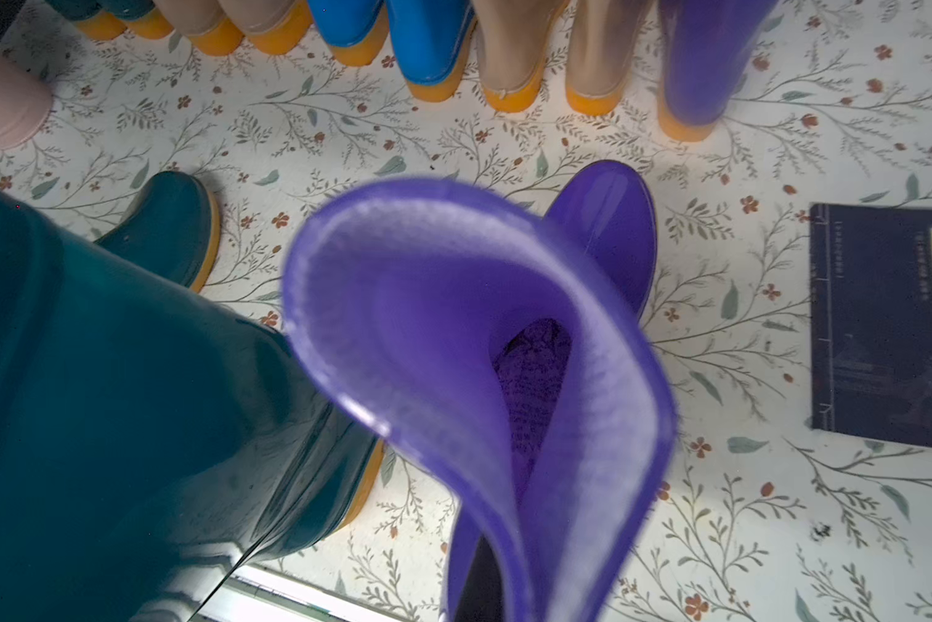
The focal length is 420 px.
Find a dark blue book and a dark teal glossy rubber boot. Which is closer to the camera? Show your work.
Dark blue book: pixel (914, 362), depth ≈ 32.0 cm
Dark teal glossy rubber boot: pixel (154, 454), depth ≈ 14.6 cm
Compare the depths: 14.6 < 32.0
Closer: dark teal glossy rubber boot
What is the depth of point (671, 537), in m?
0.317
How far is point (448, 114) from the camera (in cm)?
43.1
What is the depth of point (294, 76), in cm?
46.0
